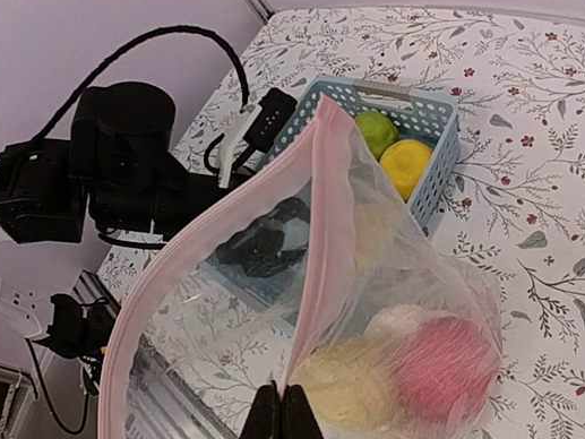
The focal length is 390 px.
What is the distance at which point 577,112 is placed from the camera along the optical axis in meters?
0.369

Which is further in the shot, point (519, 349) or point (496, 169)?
point (496, 169)

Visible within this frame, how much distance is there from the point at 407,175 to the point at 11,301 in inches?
20.57

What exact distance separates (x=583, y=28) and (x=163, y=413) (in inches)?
32.13

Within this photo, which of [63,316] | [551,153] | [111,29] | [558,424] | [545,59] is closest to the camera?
[558,424]

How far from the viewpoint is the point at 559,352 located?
29.1cm

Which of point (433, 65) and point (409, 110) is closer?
point (409, 110)

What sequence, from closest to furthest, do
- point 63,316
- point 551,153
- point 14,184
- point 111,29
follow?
1. point 14,184
2. point 551,153
3. point 63,316
4. point 111,29

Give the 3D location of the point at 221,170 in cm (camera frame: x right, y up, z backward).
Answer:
(-5.7, 3.9, -30.4)

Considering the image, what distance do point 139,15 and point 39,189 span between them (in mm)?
571

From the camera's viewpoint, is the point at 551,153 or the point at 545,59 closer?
the point at 551,153

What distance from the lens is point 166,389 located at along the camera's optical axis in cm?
49.6

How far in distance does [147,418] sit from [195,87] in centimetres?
65.5

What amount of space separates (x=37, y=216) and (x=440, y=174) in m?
0.383

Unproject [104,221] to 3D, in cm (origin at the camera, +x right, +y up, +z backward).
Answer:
(-14.9, -0.2, -28.3)

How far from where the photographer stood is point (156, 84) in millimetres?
728

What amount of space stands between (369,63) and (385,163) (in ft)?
0.820

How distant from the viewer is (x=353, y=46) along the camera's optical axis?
2.022ft

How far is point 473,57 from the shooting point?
0.480 metres

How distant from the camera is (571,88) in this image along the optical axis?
38.2 centimetres

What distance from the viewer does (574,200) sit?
1.111ft

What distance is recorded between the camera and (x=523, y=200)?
0.371 m

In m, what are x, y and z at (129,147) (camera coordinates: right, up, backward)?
(-0.106, 0.046, -0.232)
